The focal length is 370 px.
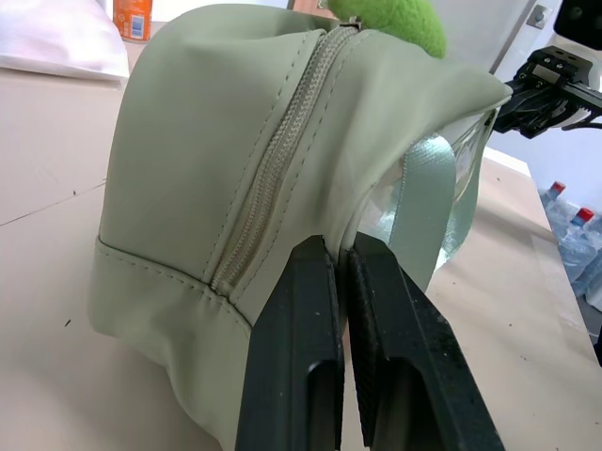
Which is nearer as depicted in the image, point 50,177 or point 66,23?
point 50,177

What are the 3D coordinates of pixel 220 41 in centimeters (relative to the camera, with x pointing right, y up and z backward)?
(-2.5, 5.4, -11.0)

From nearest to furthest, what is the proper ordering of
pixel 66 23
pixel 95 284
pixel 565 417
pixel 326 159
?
pixel 326 159
pixel 95 284
pixel 565 417
pixel 66 23

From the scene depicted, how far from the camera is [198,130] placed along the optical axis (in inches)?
4.28

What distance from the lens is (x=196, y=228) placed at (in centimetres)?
11.4

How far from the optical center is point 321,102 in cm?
10.0

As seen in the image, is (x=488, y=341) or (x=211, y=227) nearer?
(x=211, y=227)

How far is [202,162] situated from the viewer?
10.9 cm

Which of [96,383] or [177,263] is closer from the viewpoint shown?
[177,263]

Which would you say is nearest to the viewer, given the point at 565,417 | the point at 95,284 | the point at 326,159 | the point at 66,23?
the point at 326,159

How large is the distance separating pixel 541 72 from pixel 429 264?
0.229 metres

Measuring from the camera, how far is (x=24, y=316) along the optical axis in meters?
0.169

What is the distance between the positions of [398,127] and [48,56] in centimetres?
42.2

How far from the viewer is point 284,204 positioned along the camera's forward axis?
102mm

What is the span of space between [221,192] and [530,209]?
0.541 m

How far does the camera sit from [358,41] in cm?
10.5

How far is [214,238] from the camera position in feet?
0.367

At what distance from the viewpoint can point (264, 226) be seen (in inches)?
4.17

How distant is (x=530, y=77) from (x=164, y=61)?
0.283m

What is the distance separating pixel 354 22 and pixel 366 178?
0.064 meters

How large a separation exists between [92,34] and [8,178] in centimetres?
24.0

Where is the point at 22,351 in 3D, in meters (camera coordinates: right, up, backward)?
(-0.121, -0.055, -0.155)

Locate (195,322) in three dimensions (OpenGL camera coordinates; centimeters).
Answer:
(-3.6, -3.3, -12.2)
